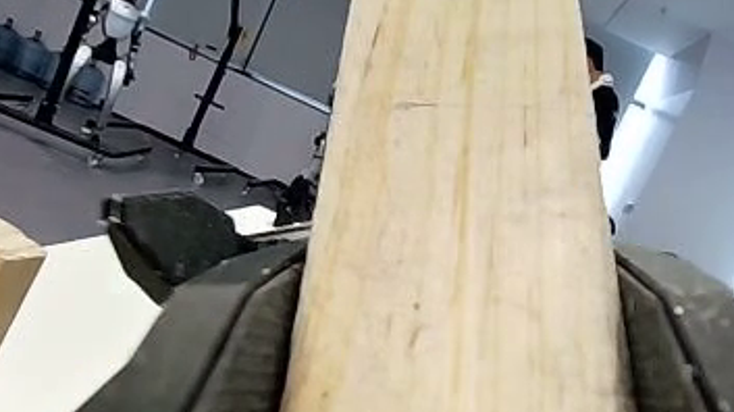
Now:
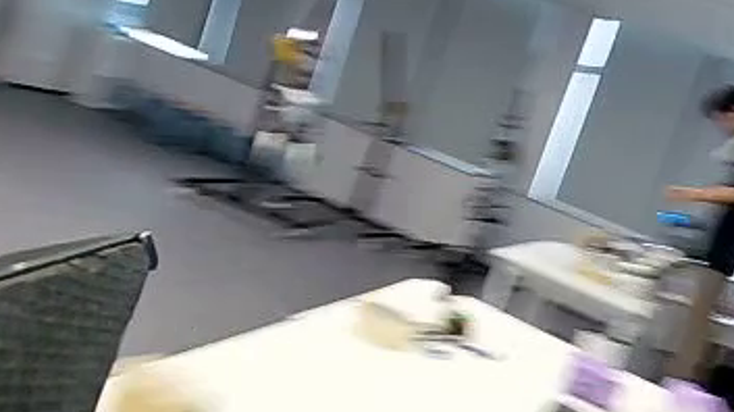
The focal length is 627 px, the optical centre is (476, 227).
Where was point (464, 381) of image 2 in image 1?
hidden
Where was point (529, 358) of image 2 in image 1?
hidden
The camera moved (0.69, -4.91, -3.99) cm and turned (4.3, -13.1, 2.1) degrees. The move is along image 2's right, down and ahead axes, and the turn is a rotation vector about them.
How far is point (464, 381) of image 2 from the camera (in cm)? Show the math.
Match in image 1: hidden, so can't triangulate
Depth by eye: about 108.1 cm
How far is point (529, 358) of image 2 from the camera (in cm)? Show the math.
Match in image 1: hidden, so can't triangulate
Depth by eye: about 138.7 cm
